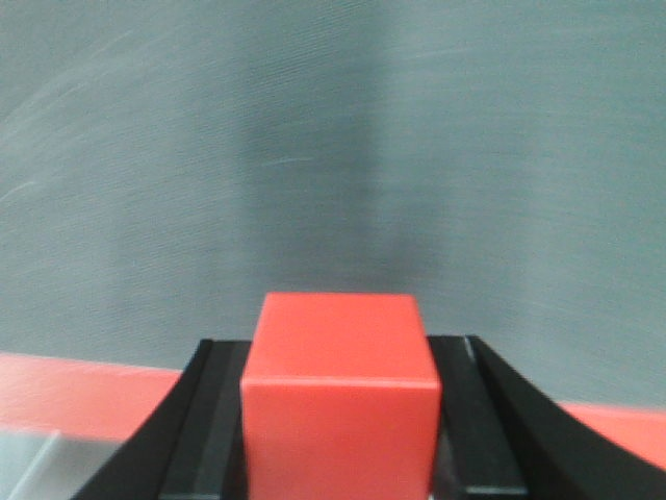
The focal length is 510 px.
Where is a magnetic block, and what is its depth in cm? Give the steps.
Location: (340, 400)
Edges: (241, 396), (440, 396)
Size in pixels = 440 - 241 = 199 px
Physical size: about 3.4 cm
Distance from the camera = focal length * physical size / size in pixels = 510 * 3.4 / 199 = 8.7 cm
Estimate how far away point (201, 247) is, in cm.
21.4
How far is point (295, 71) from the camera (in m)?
0.212
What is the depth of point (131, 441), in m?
0.080
